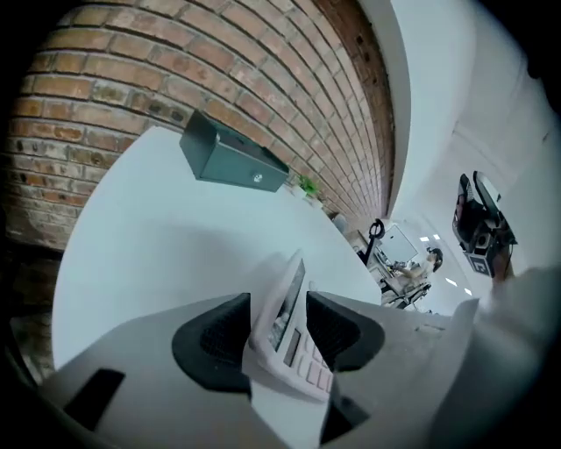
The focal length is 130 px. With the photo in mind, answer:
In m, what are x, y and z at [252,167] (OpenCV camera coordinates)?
(-0.057, -0.122, 0.264)

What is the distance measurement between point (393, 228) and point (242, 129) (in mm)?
3560

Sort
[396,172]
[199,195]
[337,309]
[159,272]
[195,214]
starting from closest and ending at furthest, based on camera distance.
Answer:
1. [337,309]
2. [159,272]
3. [195,214]
4. [199,195]
5. [396,172]

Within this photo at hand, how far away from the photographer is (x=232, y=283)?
141 millimetres

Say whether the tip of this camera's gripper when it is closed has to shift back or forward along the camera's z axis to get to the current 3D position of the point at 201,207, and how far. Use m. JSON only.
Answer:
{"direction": "forward", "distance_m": 0.068}

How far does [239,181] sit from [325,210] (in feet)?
2.957

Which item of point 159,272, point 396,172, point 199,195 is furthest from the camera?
point 396,172

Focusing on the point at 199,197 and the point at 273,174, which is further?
the point at 273,174

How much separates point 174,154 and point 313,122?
47.4 cm

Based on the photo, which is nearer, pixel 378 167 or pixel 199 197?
pixel 199 197

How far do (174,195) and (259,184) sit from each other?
0.213 m

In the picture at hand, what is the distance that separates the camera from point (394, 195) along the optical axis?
1.420 metres

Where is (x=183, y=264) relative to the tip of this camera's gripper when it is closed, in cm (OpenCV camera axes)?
(-10.6, -1.4, 0.6)

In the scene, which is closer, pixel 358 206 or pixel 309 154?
pixel 309 154

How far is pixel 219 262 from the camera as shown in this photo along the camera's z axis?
0.147 m

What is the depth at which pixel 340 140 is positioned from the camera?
0.541 meters

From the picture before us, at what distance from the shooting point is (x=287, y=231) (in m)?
0.309

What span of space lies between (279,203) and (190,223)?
26.8 centimetres

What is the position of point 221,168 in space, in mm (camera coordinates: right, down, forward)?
(-102, -101, 213)

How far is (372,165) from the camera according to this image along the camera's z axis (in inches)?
32.53

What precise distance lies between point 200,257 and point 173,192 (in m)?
0.105

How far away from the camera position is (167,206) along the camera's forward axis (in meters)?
0.138

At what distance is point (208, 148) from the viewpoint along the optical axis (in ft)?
0.590

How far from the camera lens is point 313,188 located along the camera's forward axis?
536 mm

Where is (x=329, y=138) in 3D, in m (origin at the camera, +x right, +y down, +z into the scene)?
(0.223, -0.387, 0.510)

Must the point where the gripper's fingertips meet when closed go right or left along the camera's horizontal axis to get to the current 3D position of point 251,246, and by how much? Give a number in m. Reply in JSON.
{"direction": "left", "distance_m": 0.051}

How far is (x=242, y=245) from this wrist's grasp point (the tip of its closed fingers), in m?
0.104
